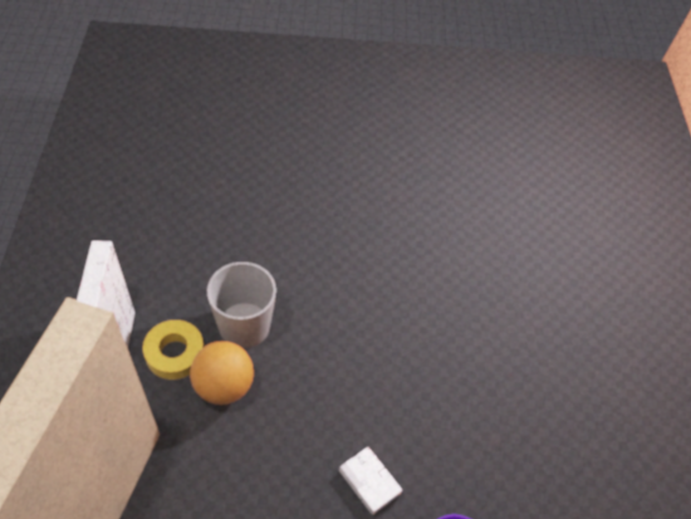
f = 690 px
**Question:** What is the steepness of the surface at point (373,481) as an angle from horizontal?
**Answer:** 0°

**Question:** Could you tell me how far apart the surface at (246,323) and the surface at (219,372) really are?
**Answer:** 0.063 metres

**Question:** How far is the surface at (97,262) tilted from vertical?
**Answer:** 90°

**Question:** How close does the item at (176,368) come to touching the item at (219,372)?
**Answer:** 0.007 metres

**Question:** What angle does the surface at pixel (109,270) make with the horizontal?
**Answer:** 88°

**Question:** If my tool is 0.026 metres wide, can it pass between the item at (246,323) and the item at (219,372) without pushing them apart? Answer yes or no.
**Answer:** no

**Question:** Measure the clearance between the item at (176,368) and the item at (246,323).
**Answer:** 0.021 metres

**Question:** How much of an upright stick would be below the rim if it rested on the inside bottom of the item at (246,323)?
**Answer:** 0.071 metres

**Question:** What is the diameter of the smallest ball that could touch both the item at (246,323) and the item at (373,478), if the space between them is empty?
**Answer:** 0.170 metres

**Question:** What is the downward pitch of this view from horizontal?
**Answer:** 54°

